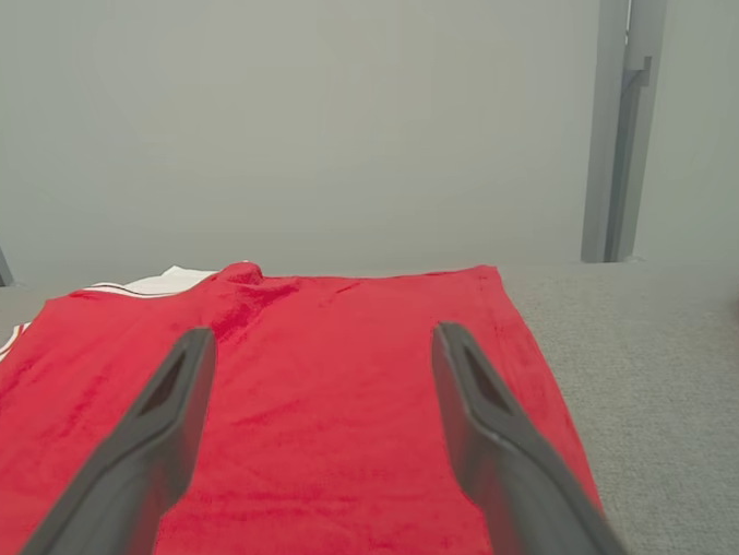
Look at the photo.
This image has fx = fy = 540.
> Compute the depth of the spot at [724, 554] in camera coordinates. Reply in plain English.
In camera coordinates, the spot at [724, 554] has a depth of 217 mm.
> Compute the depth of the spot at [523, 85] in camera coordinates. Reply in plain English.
In camera coordinates, the spot at [523, 85] has a depth of 695 mm.
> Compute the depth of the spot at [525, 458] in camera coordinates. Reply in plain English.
In camera coordinates, the spot at [525, 458] has a depth of 77 mm.
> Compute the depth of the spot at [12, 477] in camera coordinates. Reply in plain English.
In camera coordinates, the spot at [12, 477] has a depth of 261 mm.
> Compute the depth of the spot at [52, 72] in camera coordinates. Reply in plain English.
In camera coordinates, the spot at [52, 72] has a depth of 741 mm.
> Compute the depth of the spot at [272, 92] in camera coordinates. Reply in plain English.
In camera coordinates, the spot at [272, 92] has a depth of 726 mm.
